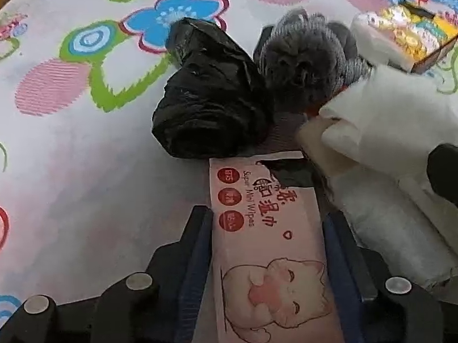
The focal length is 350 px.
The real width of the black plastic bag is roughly 4.8 cm.
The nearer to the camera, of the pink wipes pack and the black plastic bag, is the pink wipes pack.
